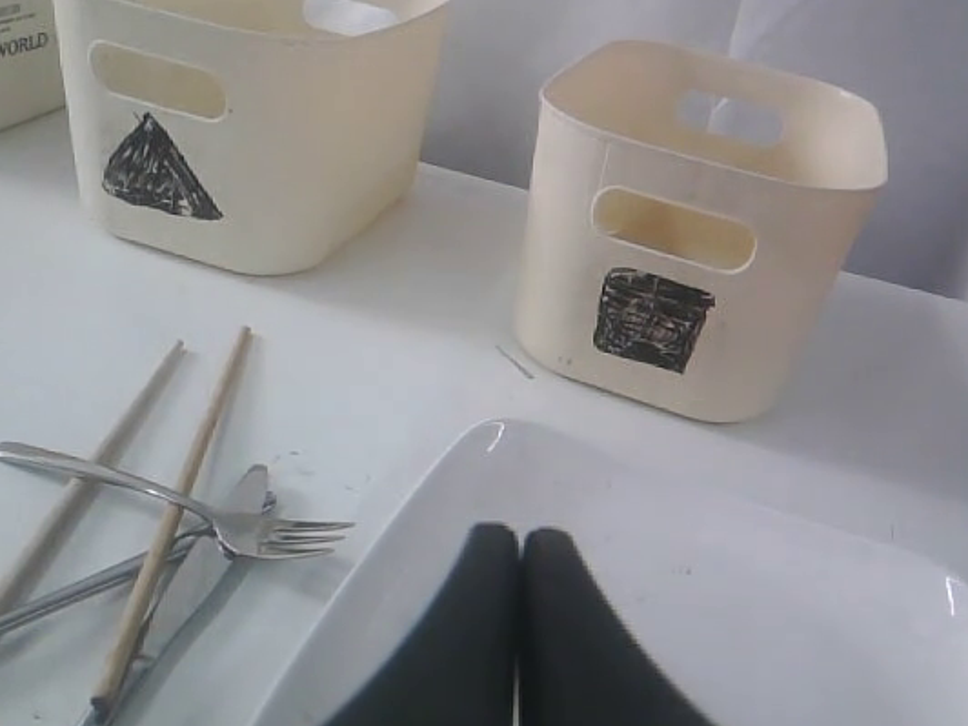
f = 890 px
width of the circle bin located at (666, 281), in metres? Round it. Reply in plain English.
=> To fit around the circle bin located at (666, 281), the fingers should spread 0.15 m.
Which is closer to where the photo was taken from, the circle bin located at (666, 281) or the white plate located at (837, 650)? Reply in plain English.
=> Depth-wise, of the circle bin located at (666, 281) and the white plate located at (837, 650), the nearer is the white plate.
